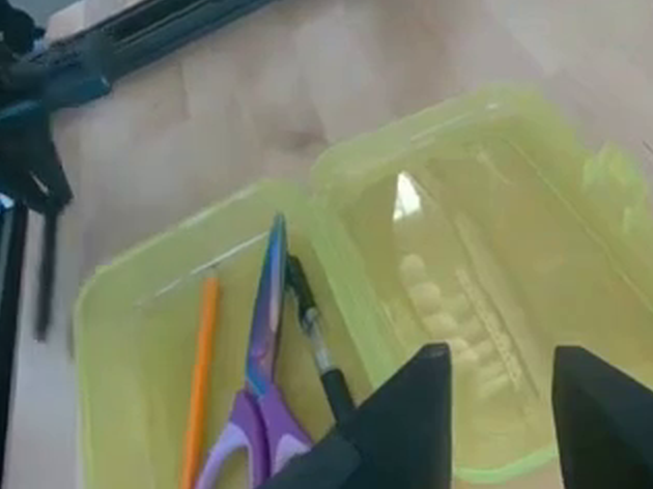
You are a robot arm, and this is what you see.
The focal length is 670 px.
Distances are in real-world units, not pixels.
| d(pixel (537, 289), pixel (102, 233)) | 13 in. |
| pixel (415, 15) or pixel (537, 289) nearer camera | Pixel (537, 289). |
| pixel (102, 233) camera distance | 20 in. |
